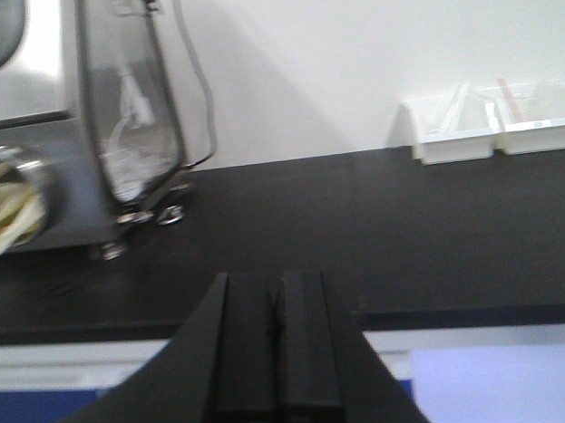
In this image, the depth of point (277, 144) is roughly 119.3 centimetres.
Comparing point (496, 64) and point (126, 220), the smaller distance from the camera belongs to point (126, 220).
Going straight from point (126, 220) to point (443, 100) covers 79.7 centimetres.
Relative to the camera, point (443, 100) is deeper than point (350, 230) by 40.7 centimetres.
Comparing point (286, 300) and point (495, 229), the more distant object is point (495, 229).
